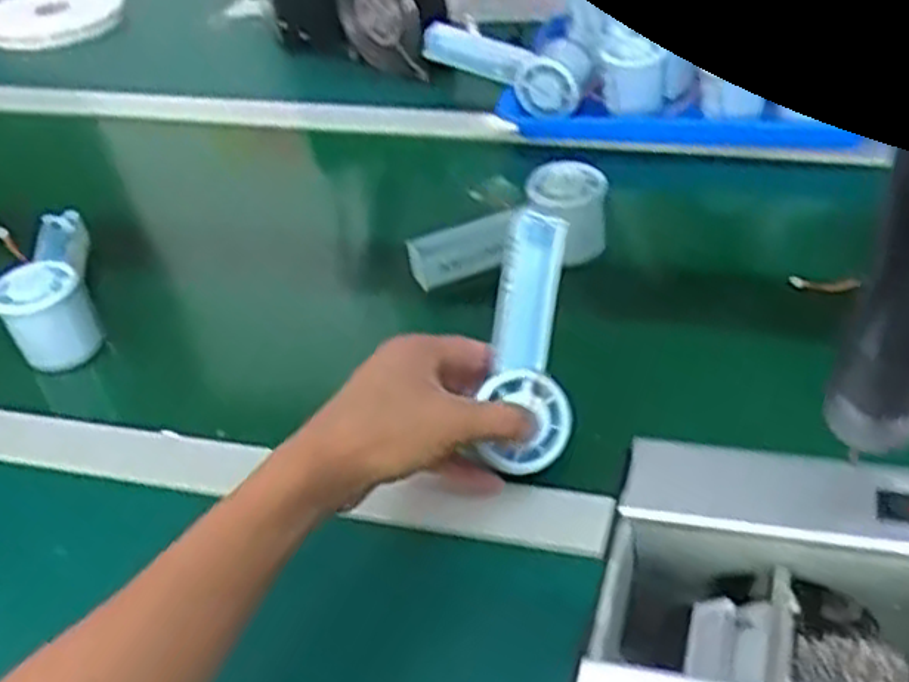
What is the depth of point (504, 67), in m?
0.837
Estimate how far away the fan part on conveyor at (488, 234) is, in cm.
69.6
